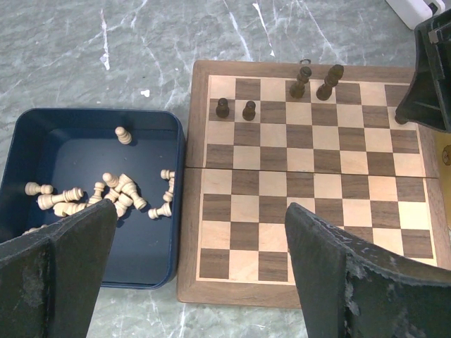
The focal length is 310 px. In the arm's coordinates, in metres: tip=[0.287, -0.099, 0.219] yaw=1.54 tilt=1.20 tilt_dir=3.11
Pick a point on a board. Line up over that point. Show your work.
Board: at (325, 155)
Going straight down, the gripper lands at: (207, 240)
Offset right in the image ~ 0.134 m
Offset up in the image ~ 0.096 m
Image right, in the arm's axes = (cos(yaw), sin(yaw)) = (cos(1.54), sin(1.54)) = (0.031, 1.000)
Image up, in the arm's axes = (-sin(yaw), cos(yaw)) = (-1.000, 0.031)
Move = offset right * image right + offset up * image up = 0.134 * (0.031, 1.000) + 0.096 * (-1.000, 0.031) = (-0.092, 0.137) m
Goal = tip + move = (0.287, -0.099) + (-0.092, 0.137) = (0.195, 0.038) m
Distance to move = sqrt((-0.092)**2 + 0.137**2) = 0.165 m
Lined up before the move (within 0.02 m)? 0.165 >= 0.02, so no
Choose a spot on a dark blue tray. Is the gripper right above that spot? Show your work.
Dark blue tray: at (66, 148)
Going straight down, the gripper lands at: (207, 240)
Offset right in the image ~ -0.181 m
Offset up in the image ~ 0.113 m
Image right, in the arm's axes = (cos(yaw), sin(yaw)) = (cos(1.54), sin(1.54)) = (0.031, 1.000)
Image up, in the arm's axes = (-sin(yaw), cos(yaw)) = (-1.000, 0.031)
Move = offset right * image right + offset up * image up = -0.181 * (0.031, 1.000) + 0.113 * (-1.000, 0.031) = (-0.119, -0.177) m
Goal = tip + move = (0.287, -0.099) + (-0.119, -0.177) = (0.168, -0.276) m
Distance to move = sqrt((-0.119)**2 + (-0.177)**2) = 0.213 m
Lined up (within 0.02 m)? 0.213 >= 0.02, so no
